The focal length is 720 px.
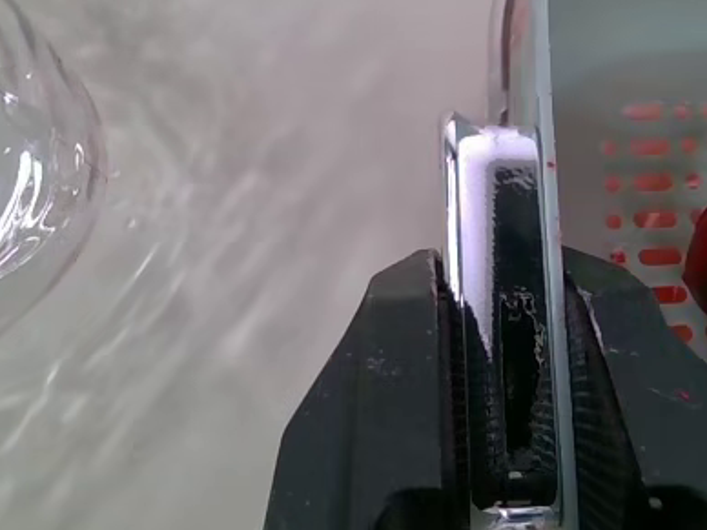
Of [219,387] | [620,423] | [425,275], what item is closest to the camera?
[620,423]

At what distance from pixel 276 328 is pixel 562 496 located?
0.10 meters

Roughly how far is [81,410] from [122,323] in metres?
0.02

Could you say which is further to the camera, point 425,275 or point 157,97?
point 157,97

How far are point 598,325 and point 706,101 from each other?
0.10 m

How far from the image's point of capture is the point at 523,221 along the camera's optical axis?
7.5 centimetres

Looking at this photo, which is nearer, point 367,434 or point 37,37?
point 367,434

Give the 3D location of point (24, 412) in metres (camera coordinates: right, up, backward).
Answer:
(-0.070, -0.031, -0.164)

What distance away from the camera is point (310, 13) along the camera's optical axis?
0.18m

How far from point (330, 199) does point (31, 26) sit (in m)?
0.08

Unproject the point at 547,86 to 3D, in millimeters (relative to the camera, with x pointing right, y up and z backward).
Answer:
(22, 20, -78)

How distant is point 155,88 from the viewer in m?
0.17

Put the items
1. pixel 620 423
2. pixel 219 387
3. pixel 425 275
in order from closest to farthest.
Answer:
1. pixel 620 423
2. pixel 425 275
3. pixel 219 387

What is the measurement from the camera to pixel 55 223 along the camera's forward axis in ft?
0.56

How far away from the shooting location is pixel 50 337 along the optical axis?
16.5 cm

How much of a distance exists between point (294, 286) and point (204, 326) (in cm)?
2.2

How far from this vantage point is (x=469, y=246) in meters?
0.08

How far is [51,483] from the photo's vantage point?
16.2 cm

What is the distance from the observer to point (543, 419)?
7.3 centimetres

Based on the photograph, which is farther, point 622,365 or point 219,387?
point 219,387

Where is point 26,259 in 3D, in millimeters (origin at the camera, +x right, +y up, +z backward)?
(-72, 2, -168)

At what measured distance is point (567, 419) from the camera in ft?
0.24
